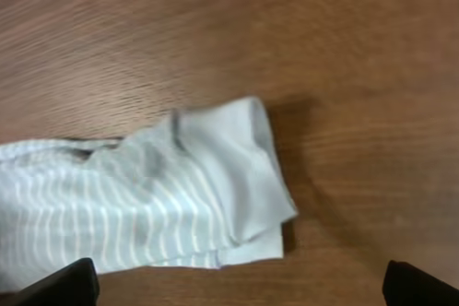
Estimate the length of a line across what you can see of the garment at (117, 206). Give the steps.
Physical size ≈ 8.0 cm
Edges: (107, 139), (128, 268)
Size in the image = sqrt((128 - 107)^2 + (268 - 139)^2) = 131 px
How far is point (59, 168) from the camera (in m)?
0.183
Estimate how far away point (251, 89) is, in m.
0.153
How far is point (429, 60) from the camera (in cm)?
12.9
